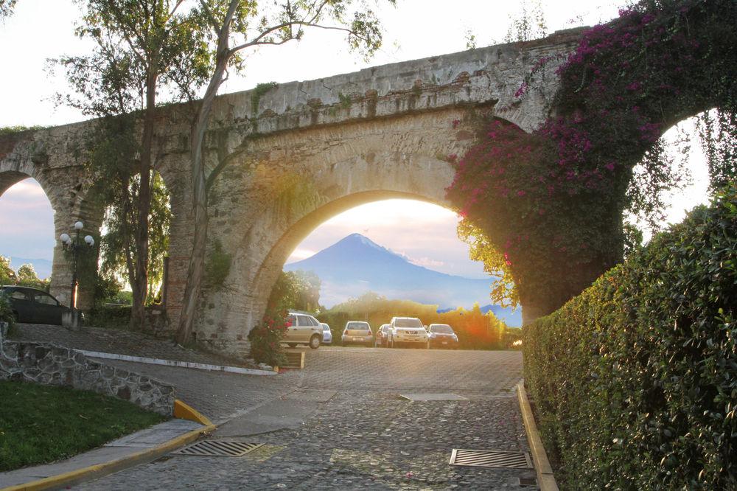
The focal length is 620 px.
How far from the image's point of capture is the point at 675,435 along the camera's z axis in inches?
80.8

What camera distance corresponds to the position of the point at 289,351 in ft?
49.5

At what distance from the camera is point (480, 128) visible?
37.9 ft

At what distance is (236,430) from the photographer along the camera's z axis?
298 inches

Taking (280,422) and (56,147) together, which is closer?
(280,422)

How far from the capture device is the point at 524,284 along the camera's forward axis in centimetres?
1030

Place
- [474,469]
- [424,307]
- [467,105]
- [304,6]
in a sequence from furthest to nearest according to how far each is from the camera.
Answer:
[424,307] → [304,6] → [467,105] → [474,469]

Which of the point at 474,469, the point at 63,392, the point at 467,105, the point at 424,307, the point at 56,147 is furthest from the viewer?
the point at 424,307

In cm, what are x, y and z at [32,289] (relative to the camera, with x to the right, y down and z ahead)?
(-867, 113, 1594)

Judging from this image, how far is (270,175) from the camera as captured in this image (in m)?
13.8

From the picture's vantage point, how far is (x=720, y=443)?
165 cm

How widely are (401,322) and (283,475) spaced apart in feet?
69.2

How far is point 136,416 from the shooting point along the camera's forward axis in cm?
743

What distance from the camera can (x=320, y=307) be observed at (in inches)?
1893

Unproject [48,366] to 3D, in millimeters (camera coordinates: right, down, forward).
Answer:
(-4001, 1515, 7715)

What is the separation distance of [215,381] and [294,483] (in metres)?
5.98

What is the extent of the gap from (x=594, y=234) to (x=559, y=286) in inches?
39.8

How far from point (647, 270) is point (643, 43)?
8.78m

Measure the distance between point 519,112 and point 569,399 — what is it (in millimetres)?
7687

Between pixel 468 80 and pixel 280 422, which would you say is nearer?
pixel 280 422

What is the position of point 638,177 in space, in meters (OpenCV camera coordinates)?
(4.32, -1.09, 9.87)

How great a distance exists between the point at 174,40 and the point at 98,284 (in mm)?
6996

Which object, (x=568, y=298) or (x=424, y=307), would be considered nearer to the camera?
(x=568, y=298)
